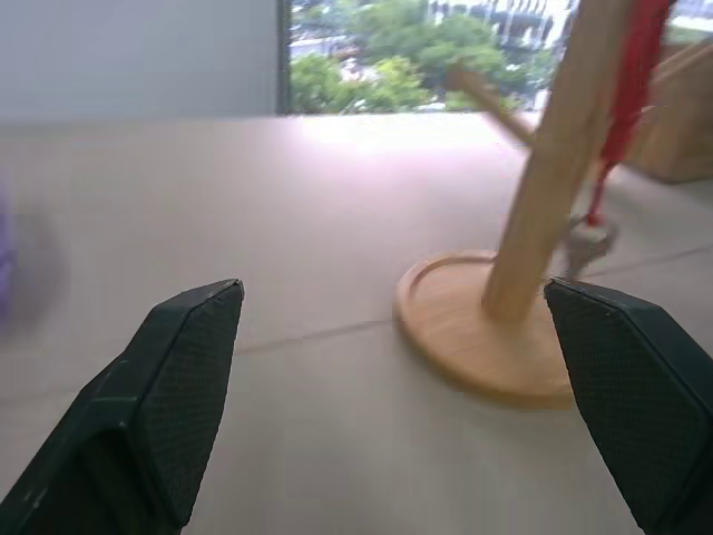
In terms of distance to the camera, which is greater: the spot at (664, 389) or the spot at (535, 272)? The spot at (535, 272)
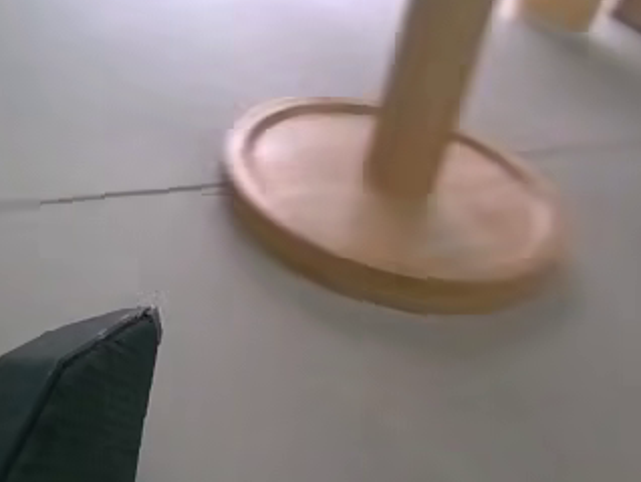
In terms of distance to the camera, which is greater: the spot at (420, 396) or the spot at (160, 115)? The spot at (160, 115)
